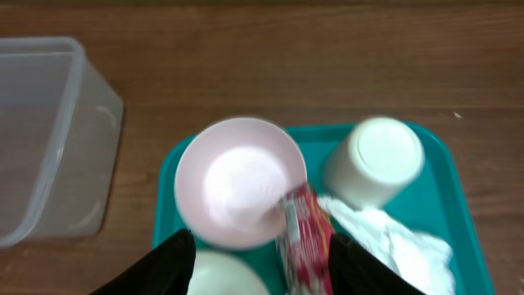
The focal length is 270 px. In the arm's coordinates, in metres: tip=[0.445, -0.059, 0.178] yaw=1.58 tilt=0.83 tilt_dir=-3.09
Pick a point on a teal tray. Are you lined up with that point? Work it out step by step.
Teal tray: at (428, 207)
Where the gripper would land if it went straight down: (269, 250)
Gap right in the picture: about 0.159 m
Gap up in the picture: about 0.040 m
Picture right, in the arm's axes = (cos(yaw), sin(yaw)) = (cos(1.58), sin(1.58)) = (-0.009, 1.000)
Picture up, in the arm's axes = (-sin(yaw), cos(yaw)) = (-1.000, -0.009)
Move = gap right * picture right + gap up * picture up = 0.159 * (-0.009, 1.000) + 0.040 * (-1.000, -0.009) = (-0.041, 0.159) m
Target = tip + move = (0.445, -0.059) + (-0.041, 0.159) = (0.404, 0.100) m
Length of the move = sqrt((-0.041)^2 + 0.159^2) = 0.164 m
Lined up (within 0.02 m)? 0.164 >= 0.02, so no
